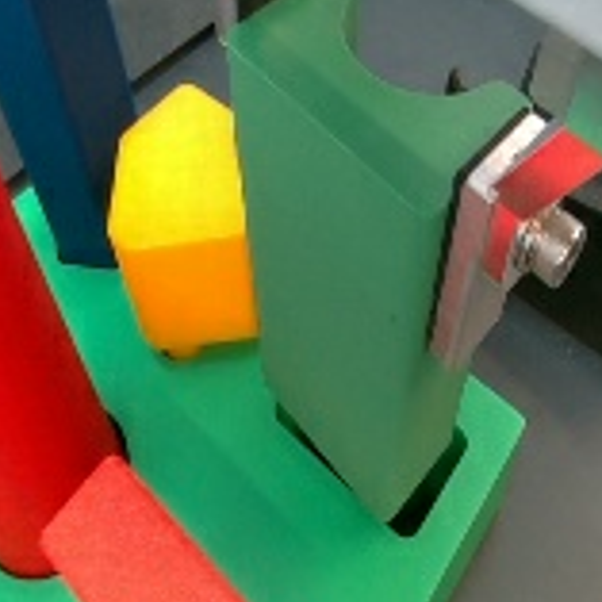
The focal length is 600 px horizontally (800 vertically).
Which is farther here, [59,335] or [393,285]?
[59,335]

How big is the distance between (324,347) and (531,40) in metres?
0.33

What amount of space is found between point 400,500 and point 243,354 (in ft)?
0.27

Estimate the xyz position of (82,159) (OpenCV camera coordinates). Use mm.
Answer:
(-81, -39, 228)

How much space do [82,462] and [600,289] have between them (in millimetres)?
220

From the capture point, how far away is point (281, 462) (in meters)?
0.21

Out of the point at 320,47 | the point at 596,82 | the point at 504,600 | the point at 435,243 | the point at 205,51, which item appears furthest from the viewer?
the point at 205,51

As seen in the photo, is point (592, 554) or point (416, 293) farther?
point (592, 554)

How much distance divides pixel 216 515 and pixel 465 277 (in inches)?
4.71

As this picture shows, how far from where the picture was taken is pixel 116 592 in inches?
5.40

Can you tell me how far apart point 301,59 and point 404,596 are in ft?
0.41

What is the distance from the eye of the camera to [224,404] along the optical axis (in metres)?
0.22

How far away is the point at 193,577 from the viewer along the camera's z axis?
0.14 metres

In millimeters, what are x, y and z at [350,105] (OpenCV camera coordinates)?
(10, -30, 124)

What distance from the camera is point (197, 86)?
0.41 metres

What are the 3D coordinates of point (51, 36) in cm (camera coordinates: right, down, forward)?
(-8.1, -6.4, 20.1)

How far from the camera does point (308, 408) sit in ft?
0.61

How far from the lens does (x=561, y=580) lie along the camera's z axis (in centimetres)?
22.9

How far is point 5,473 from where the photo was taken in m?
0.16

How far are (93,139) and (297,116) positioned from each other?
0.13 meters

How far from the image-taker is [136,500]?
148 mm

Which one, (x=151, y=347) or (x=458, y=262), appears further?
(x=151, y=347)

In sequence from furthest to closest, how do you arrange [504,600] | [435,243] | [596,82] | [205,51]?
[205,51]
[504,600]
[435,243]
[596,82]
